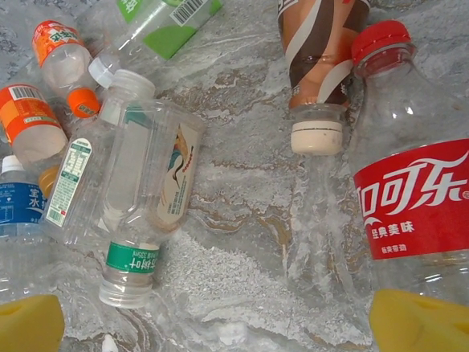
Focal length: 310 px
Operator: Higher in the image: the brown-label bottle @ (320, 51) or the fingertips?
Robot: the brown-label bottle @ (320, 51)
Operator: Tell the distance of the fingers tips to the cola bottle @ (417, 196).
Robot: 0.101 metres
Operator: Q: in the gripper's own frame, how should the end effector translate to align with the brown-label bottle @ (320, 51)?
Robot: 0.065 metres to the right, 0.066 metres up
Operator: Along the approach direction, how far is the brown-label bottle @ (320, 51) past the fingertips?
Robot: 0.138 metres
